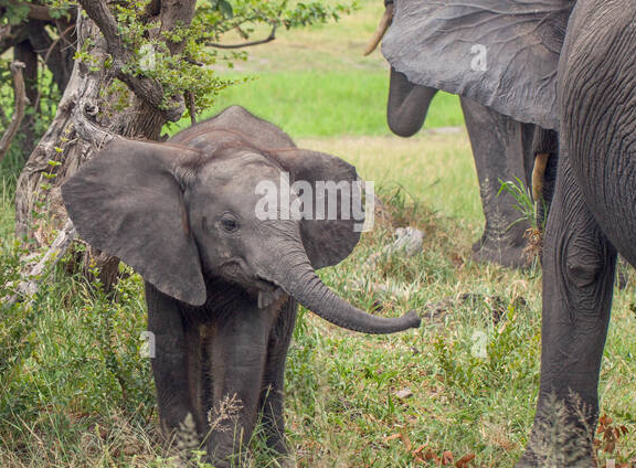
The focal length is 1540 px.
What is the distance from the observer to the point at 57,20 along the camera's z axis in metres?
10.2

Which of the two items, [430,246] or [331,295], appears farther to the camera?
[430,246]

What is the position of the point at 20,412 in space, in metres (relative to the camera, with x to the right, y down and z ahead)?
(-1.18, 0.71, 6.10)

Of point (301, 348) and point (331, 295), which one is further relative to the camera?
point (301, 348)

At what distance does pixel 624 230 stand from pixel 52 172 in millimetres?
3600

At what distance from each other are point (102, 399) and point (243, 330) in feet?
3.11

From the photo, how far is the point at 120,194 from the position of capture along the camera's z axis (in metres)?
5.43

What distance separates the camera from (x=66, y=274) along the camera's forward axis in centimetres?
750

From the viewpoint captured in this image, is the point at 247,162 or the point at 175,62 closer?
the point at 247,162

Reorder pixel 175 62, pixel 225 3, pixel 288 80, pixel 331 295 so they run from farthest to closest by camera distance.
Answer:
pixel 288 80 → pixel 225 3 → pixel 175 62 → pixel 331 295

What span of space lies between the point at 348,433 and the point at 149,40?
6.40 feet

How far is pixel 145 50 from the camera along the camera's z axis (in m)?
6.53

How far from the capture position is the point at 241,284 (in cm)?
530

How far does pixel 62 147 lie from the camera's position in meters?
7.39

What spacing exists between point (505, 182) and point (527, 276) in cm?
61

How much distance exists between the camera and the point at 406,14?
20.6 ft

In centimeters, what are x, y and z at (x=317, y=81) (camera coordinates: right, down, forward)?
(-1, -198, 2003)

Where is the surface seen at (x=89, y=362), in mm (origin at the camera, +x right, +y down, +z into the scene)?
(-940, 531, 6343)

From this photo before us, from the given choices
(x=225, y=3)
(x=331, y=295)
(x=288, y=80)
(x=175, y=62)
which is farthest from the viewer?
(x=288, y=80)

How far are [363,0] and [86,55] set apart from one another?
62.6ft

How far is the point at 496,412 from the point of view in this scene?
6.43m

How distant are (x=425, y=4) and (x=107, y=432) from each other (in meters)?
2.13

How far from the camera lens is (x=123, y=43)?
21.4 ft
